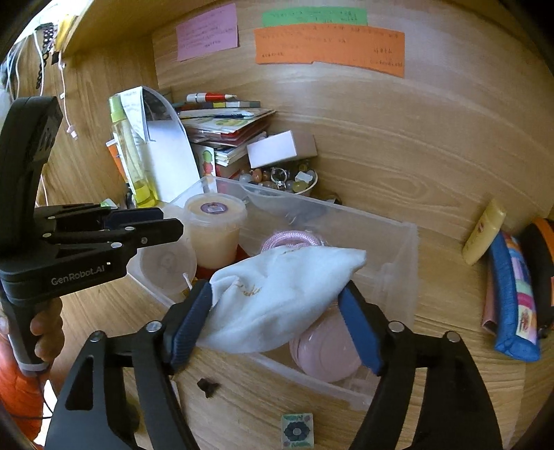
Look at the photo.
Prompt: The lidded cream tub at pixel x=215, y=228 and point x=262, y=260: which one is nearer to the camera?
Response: Point x=262, y=260 is closer.

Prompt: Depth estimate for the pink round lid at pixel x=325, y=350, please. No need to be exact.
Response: Close to 13 cm.

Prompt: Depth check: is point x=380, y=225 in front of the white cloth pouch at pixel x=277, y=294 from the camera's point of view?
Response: Nope

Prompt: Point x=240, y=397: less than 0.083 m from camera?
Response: Nope

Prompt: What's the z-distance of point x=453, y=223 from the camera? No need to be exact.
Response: It's roughly 24 cm from the lens.

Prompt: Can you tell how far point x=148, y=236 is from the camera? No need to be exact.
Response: That's 13 cm.

